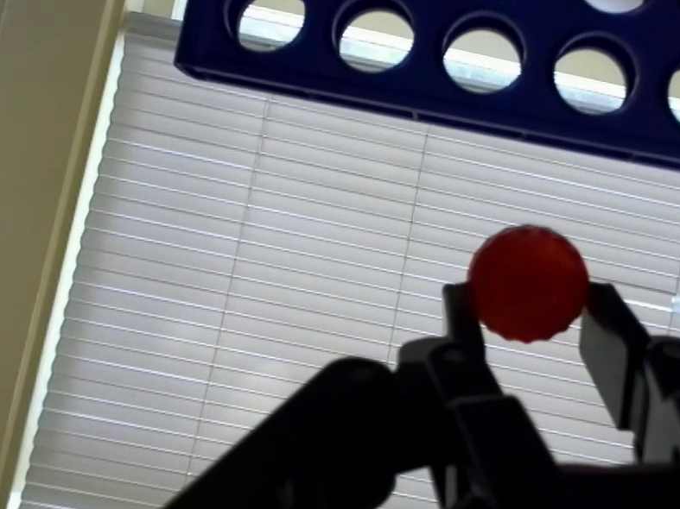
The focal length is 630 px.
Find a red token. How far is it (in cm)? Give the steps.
Pixel: (527, 269)
Opposite edges: (472, 295), (586, 271)
Apparent size = √((586 - 472)² + (295 - 271)²) = 116 px
Actual size ≈ 3.0 cm
Depth = focal length · actual size / apparent size = 630 · 3.0 / 116 = 16.3 cm
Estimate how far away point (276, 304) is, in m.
0.739
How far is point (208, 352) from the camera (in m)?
0.734
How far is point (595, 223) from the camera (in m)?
0.757
